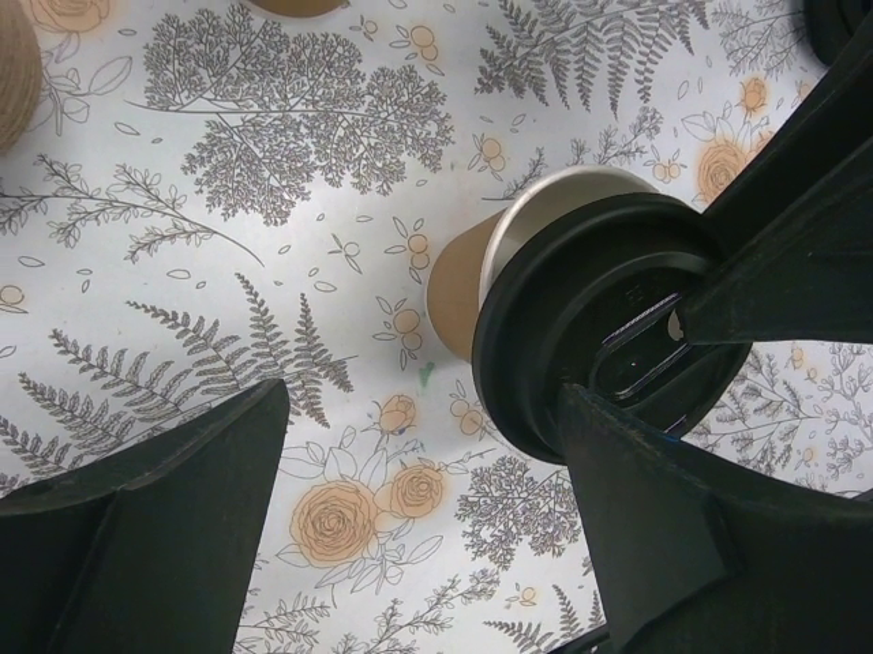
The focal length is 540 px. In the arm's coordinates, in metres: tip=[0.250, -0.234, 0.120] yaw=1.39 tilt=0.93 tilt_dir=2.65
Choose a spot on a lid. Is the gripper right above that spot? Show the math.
Lid: pixel (577, 312)
Spot straight below the gripper: (340, 369)
Offset right in the picture ≈ 0.035 m
Offset up in the picture ≈ 0.024 m
Picture right, in the arm's axes = (cos(yaw), sin(yaw)) = (cos(1.39), sin(1.39)) = (0.180, 0.984)
Picture up, in the arm's axes = (-sin(yaw), cos(yaw)) = (-0.984, 0.180)
Move = offset right × picture right + offset up × picture up = 0.035 × (0.180, 0.984) + 0.024 × (-0.984, 0.180) = (-0.017, 0.039) m
Target = tip + move = (0.250, -0.234) + (-0.017, 0.039) = (0.233, -0.195) m
Distance to move = √((-0.017)² + 0.039²) = 0.043 m
Lined up (within 0.02 m)? 0.043 ≥ 0.02, so no
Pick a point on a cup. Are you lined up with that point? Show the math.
Cup: pixel (471, 262)
Spot straight below the gripper: (340, 369)
Offset right in the picture ≈ 0.034 m
Offset up in the picture ≈ 0.043 m
Picture right, in the arm's axes = (cos(yaw), sin(yaw)) = (cos(1.39), sin(1.39)) = (0.180, 0.984)
Picture up, in the arm's axes = (-sin(yaw), cos(yaw)) = (-0.984, 0.180)
Move = offset right × picture right + offset up × picture up = 0.034 × (0.180, 0.984) + 0.043 × (-0.984, 0.180) = (-0.036, 0.041) m
Target = tip + move = (0.250, -0.234) + (-0.036, 0.041) = (0.214, -0.193) m
Distance to move = √((-0.036)² + 0.041²) = 0.055 m
Lined up (within 0.02 m)? 0.055 ≥ 0.02, so no
